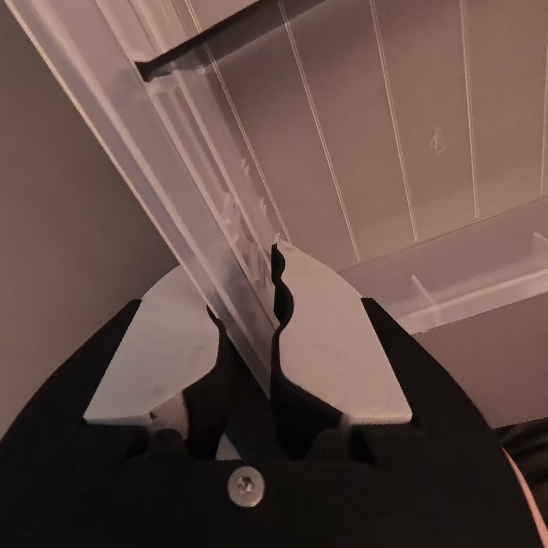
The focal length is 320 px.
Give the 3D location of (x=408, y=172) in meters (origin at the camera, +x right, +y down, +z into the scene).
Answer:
(0.071, -0.054, 0.172)

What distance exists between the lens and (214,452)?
285 millimetres

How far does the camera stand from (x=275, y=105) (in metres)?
0.148

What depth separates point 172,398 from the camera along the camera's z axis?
0.066 metres

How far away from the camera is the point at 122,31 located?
0.256ft

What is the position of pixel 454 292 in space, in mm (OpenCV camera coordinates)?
(92, 9, 170)

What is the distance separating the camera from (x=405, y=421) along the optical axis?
0.066 meters

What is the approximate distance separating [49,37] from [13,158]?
0.428ft

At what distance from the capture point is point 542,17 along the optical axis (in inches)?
5.50

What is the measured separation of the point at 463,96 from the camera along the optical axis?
0.505 feet

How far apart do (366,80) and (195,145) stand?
3.68 inches

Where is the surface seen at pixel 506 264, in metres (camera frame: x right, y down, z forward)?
(0.119, -0.006, 0.171)

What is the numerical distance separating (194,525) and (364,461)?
3.2 centimetres

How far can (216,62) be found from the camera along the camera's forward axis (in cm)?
13.6

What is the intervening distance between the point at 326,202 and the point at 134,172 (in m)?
0.125

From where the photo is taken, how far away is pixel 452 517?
0.051m

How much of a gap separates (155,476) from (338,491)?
0.095 feet
